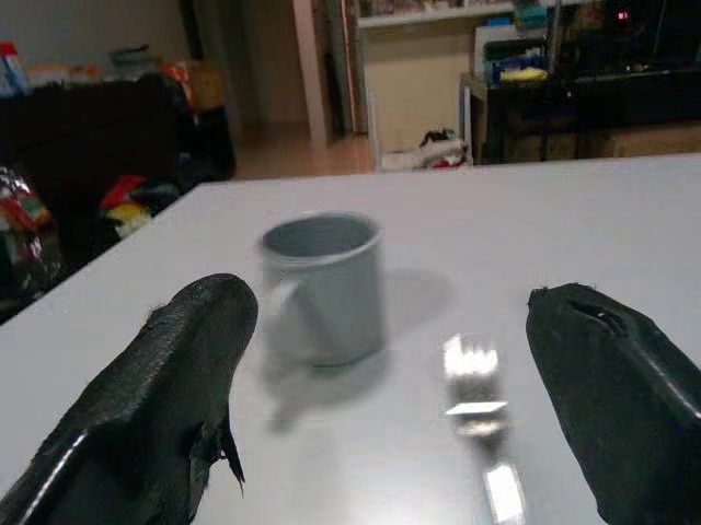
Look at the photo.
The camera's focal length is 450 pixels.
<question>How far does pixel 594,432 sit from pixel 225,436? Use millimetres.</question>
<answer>It comes to 66 millimetres.</answer>
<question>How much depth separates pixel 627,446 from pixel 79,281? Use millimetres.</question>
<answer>By about 400 millimetres.</answer>
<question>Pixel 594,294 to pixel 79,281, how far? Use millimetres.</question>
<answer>510 millimetres or so.</answer>
